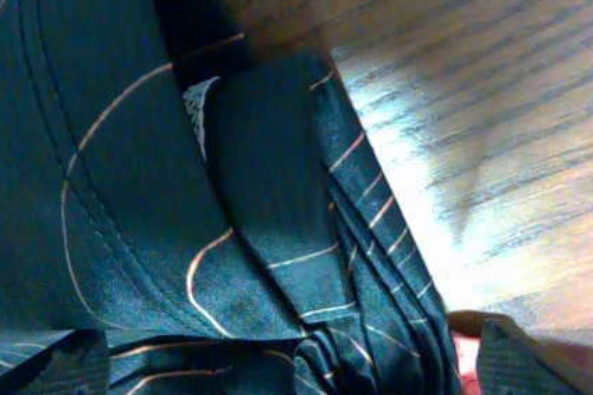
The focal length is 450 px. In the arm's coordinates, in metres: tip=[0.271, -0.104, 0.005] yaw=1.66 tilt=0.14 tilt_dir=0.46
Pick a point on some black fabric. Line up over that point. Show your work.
Black fabric: pixel (68, 244)
Going straight down, the gripper lands at: (287, 340)
Offset right in the picture ≈ -0.035 m
Offset up in the picture ≈ 0.034 m
Picture right, in the arm's axes = (cos(yaw), sin(yaw)) = (cos(1.66), sin(1.66)) = (-0.089, 0.996)
Picture up, in the arm's axes = (-sin(yaw), cos(yaw)) = (-0.996, -0.089)
Move = offset right × picture right + offset up × picture up = -0.035 × (-0.089, 0.996) + 0.034 × (-0.996, -0.089) = (-0.031, -0.038) m
Target = tip + move = (0.271, -0.104) + (-0.031, -0.038) = (0.240, -0.142) m
Distance to move = √((-0.031)² + (-0.038)²) = 0.049 m
Lined up before the move (within 0.02 m)? 0.049 ≥ 0.02, so no
